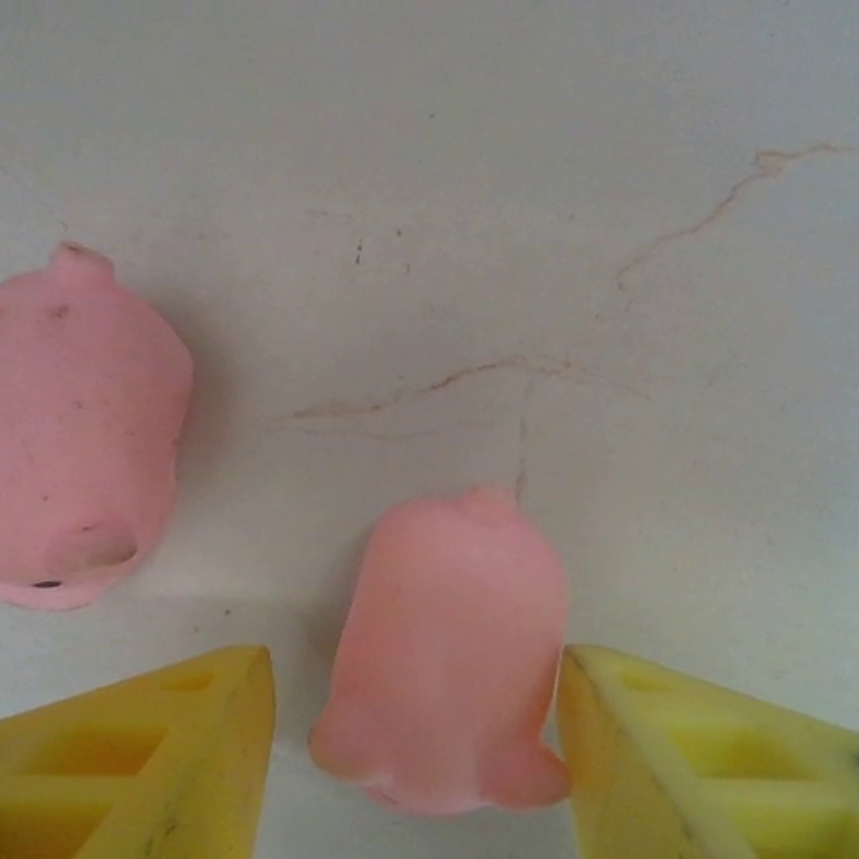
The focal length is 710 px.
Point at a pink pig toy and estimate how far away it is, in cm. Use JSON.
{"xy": [448, 654], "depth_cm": 8.8}
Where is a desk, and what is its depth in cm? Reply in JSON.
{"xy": [698, 358], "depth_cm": 10.9}
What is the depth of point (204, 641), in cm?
11.1
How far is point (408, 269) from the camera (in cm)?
10.8
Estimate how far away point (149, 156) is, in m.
0.11
